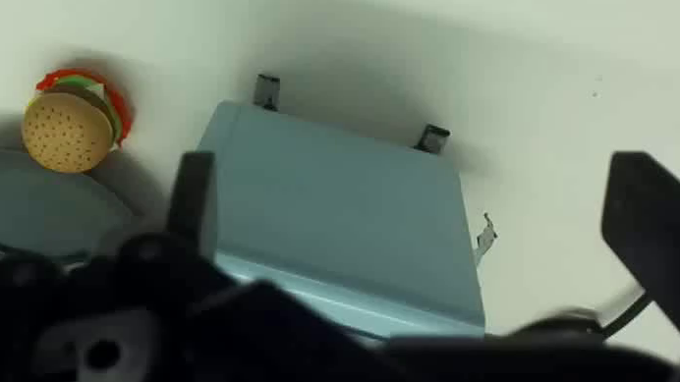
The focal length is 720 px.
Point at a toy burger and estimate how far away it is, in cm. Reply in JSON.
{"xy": [79, 120], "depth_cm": 52.8}
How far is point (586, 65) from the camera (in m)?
0.52
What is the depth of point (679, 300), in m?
0.13
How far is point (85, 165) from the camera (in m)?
0.55
